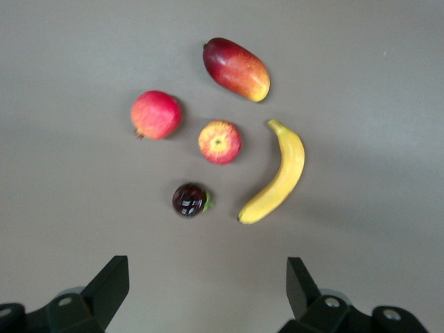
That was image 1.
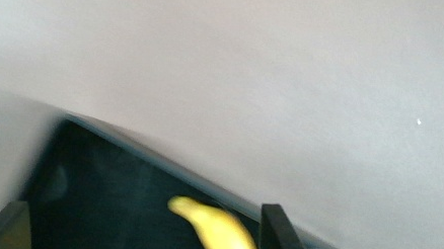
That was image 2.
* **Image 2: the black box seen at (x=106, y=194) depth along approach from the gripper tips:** 22cm
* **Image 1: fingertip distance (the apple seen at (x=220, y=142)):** 28cm
